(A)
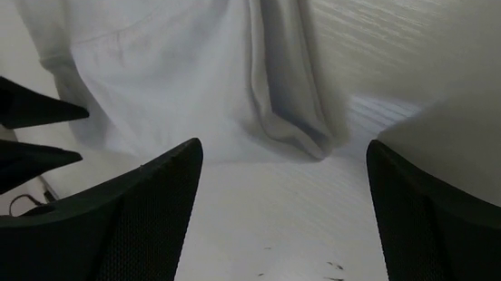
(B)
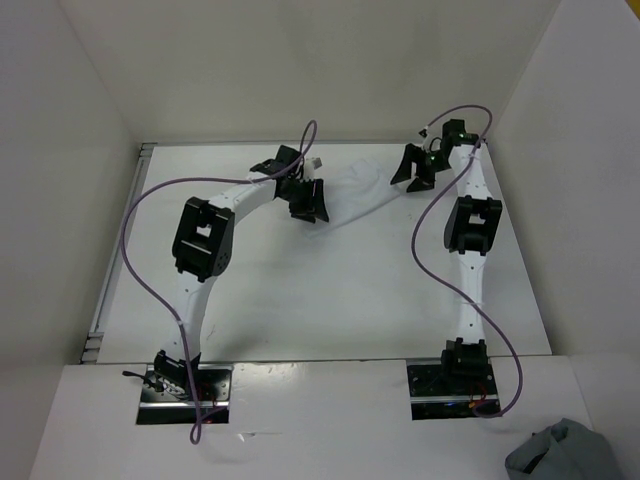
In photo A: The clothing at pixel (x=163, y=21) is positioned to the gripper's left.
